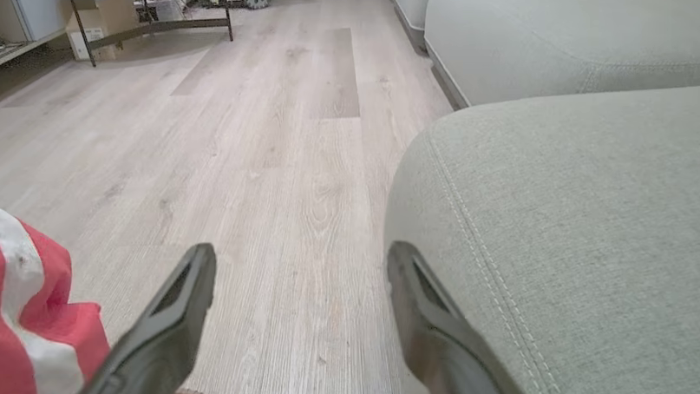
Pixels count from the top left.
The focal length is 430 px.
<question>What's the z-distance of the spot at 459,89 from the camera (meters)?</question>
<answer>1.223 m</answer>
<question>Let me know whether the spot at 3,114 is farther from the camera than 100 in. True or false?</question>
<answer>False</answer>
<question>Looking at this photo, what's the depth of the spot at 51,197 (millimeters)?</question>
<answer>1044 mm</answer>
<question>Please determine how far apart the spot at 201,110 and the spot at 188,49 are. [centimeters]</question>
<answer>90.2 cm</answer>
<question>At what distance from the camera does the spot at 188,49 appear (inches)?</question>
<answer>86.0 in</answer>
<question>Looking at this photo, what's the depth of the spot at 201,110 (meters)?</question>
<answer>1.485 m</answer>
